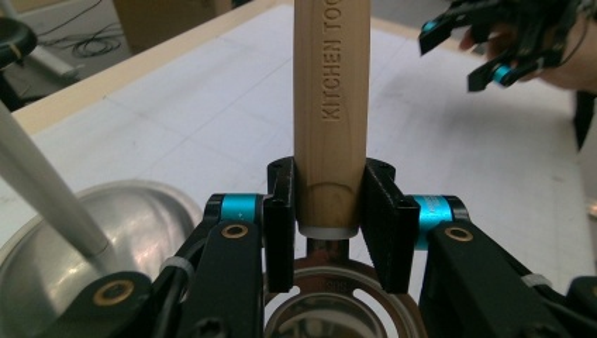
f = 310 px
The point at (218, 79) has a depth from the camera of 398 millimetres.
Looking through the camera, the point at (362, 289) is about 92 millimetres away.
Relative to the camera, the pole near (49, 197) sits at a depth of 164 millimetres.
